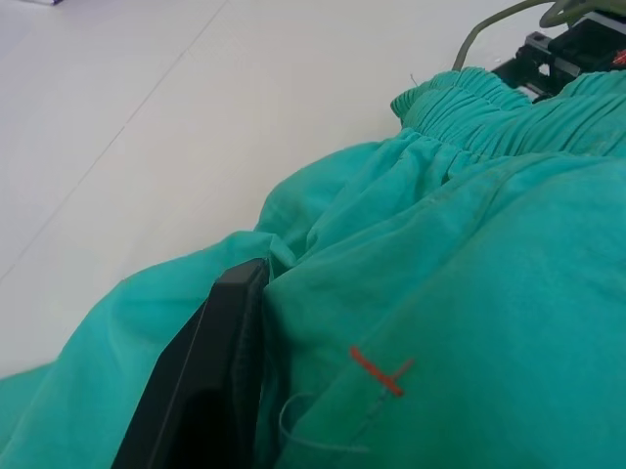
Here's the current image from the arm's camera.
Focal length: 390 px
The picture puts pixel (10, 363) at a depth of 18.4 centimeters.
The segment joining pixel (10, 363) and pixel (551, 427) has a length of 22.3 centimeters.
Pixel (551, 427) and pixel (65, 15) differ in depth, and the closer of them is pixel (551, 427).
The segment joining pixel (65, 15) and pixel (273, 261) has a length of 46.4 centimeters.
For pixel (435, 181) versus pixel (166, 85), closer to the camera is pixel (435, 181).
Pixel (499, 195) and pixel (273, 261) differ in depth, and the closer of them is pixel (499, 195).
